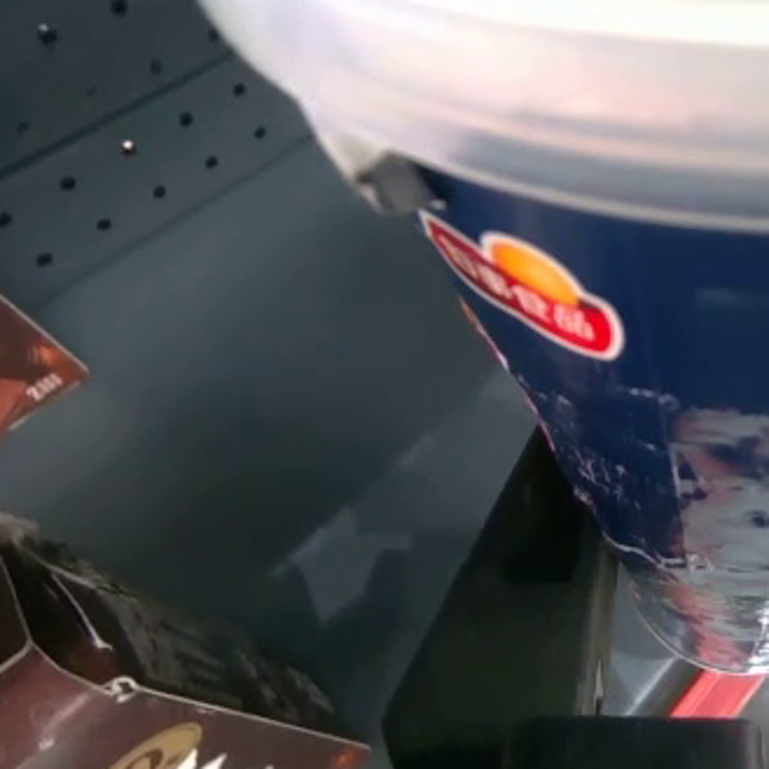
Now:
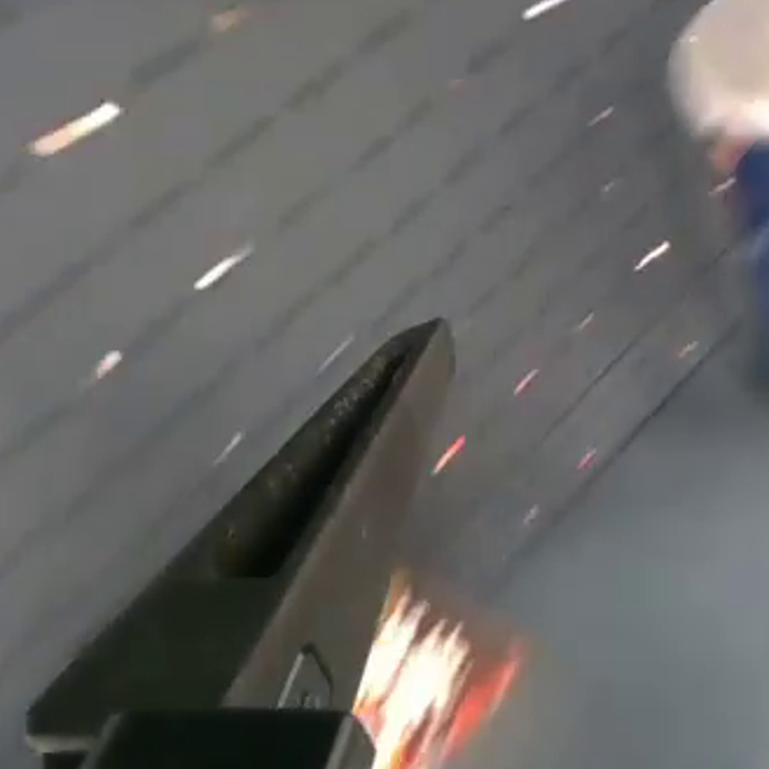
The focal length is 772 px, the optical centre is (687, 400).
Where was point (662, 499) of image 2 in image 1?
[286, 213]
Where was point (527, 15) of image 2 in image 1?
out of view
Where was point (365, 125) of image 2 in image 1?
out of view
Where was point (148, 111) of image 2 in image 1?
out of view
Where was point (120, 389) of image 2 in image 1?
out of view
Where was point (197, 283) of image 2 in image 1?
out of view
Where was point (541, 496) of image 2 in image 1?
[122, 173]
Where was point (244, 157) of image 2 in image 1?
out of view
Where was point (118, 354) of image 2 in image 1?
out of view
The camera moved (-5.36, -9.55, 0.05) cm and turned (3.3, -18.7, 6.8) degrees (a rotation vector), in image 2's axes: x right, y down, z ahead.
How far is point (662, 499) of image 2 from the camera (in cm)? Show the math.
Same point in image 1: (286, 213)
Lens distortion: small
Without the rotation = (286, 213) rotated by (-3.3, 18.7, -6.8) degrees = (556, 306)
Parallax in y = 306 - 499 = -193 px
Pixels from centre = 306 - 400 = -94 px
Depth = (focal length * move down - pixels from centre * move ahead) / parallax = (772 * (-9.55) - (-94) * 0.05) / (-193) = (-7372.6 - (-4.7)) / (-193) = -7367.9 / (-193) = 38.2 cm
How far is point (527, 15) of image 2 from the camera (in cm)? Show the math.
Same point in image 1: out of view, so can't triangulate
Depth: about 24.0 cm
